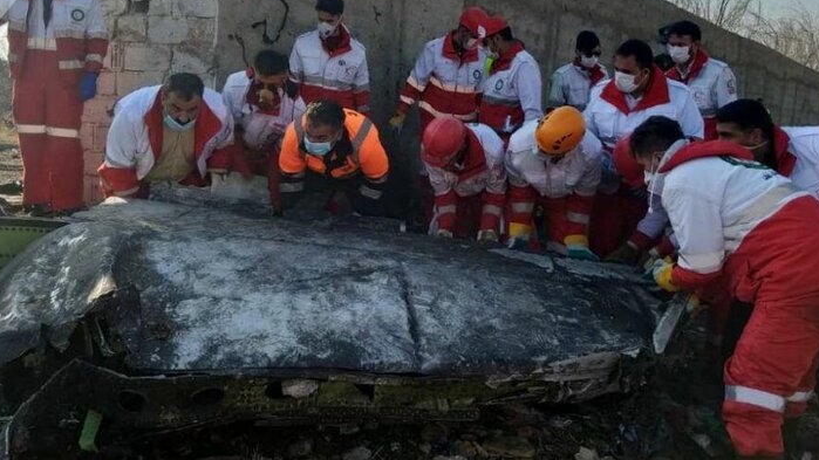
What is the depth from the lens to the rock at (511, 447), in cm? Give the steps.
Edges: (481, 446), (534, 448)
Real size across the line of sight ≈ 20.5 cm
Size in pixels = √((534 − 481)² + (448 − 446)²) = 53 px
Focal length ≈ 690 px
Depth = focal length × real size ÷ size in pixels = 690 × 20.5 ÷ 53 = 266.9 cm
